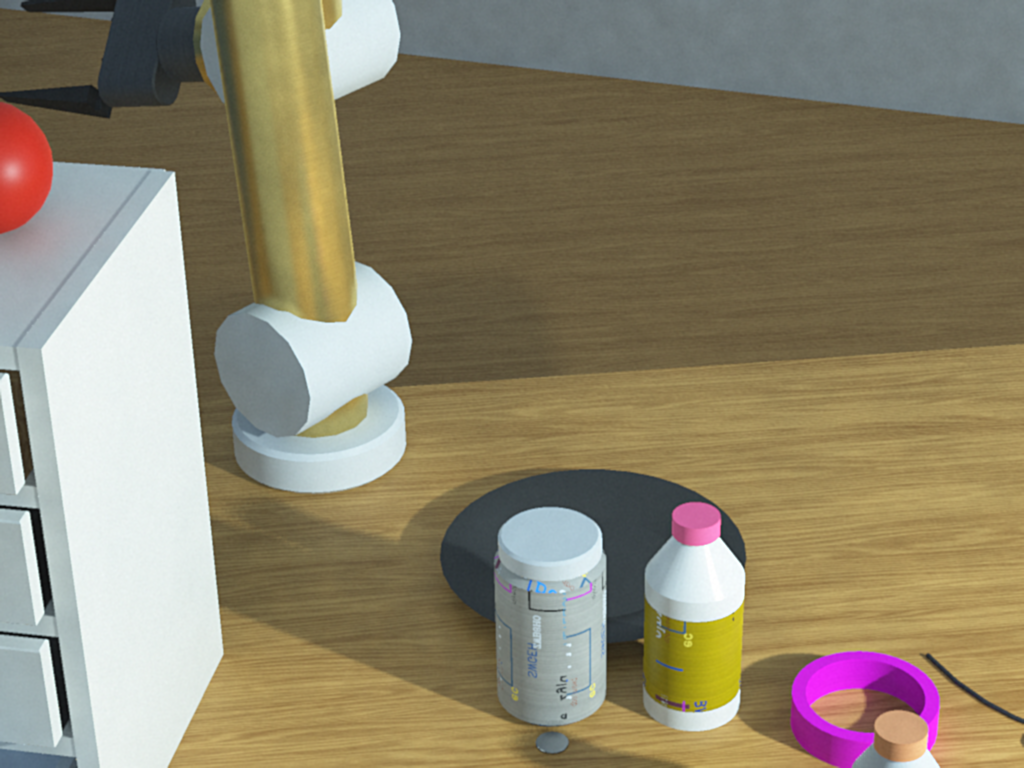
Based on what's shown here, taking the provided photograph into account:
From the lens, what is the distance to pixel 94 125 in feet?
15.11

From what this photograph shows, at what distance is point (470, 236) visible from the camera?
13.596ft

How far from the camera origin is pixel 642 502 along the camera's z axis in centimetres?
167.9

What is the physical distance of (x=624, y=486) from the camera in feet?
5.55

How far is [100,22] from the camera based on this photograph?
16.733ft

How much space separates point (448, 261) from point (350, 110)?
28.12 inches

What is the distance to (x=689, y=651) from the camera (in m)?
1.44

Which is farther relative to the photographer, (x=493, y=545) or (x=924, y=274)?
(x=924, y=274)

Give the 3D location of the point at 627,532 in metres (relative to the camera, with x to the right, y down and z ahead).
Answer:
(0.084, 0.108, 1.657)

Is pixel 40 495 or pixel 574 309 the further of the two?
pixel 574 309

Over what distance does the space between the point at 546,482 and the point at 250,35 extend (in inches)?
15.57

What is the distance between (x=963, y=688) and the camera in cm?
149.6

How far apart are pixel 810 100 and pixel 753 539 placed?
3.11m

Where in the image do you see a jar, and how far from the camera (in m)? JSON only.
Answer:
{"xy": [550, 616], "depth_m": 1.421}

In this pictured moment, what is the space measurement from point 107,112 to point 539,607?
1.953 ft

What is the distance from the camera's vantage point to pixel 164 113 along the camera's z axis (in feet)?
15.27

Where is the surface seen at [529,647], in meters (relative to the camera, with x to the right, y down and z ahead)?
(0.011, 0.166, 1.437)

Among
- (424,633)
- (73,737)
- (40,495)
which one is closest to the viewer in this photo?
(40,495)
